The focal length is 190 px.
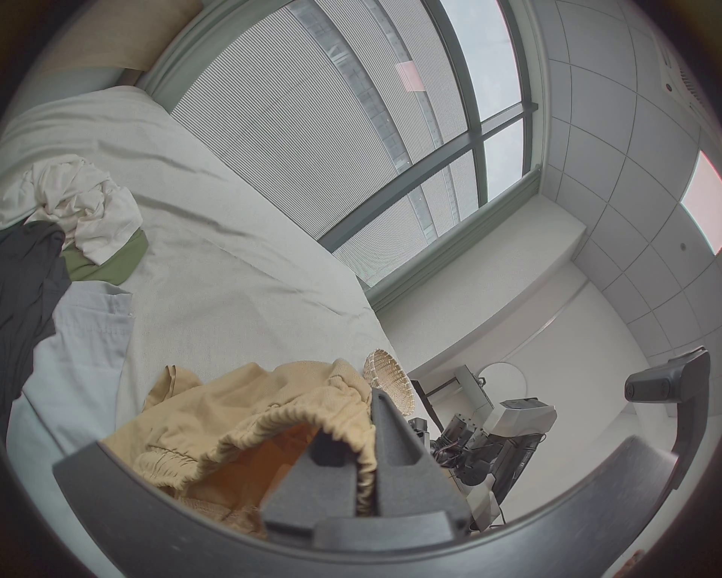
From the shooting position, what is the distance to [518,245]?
5.911 feet

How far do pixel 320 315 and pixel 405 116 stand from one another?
1407 millimetres

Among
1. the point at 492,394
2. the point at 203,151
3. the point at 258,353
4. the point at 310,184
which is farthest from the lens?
the point at 492,394

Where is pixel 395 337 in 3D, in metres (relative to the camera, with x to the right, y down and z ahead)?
(0.385, 0.535, 2.105)

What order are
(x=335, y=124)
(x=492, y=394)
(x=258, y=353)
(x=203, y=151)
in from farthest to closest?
(x=492, y=394), (x=335, y=124), (x=203, y=151), (x=258, y=353)

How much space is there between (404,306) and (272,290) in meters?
1.815

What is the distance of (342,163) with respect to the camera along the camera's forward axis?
1.175m

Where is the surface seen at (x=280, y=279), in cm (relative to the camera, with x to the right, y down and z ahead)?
(-26.8, -3.3, 62.7)

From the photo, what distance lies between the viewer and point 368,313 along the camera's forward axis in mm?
1327

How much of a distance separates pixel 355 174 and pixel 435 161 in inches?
25.24

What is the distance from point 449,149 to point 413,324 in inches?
67.31

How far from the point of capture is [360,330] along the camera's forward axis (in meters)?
0.973

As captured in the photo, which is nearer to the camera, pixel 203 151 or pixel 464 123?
pixel 203 151

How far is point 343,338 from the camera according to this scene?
30.01 inches

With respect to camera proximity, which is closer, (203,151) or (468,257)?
(203,151)

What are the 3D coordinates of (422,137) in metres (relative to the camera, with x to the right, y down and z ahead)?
(0.474, -1.152, 1.214)

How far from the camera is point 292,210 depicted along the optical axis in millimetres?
1274

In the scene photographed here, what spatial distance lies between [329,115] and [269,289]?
1.099 m

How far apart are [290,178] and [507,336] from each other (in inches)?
112.00

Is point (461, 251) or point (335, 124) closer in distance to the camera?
point (335, 124)

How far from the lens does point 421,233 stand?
182.2 centimetres

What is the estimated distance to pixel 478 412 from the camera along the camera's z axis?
1.727 meters

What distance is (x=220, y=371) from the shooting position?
27.5 centimetres
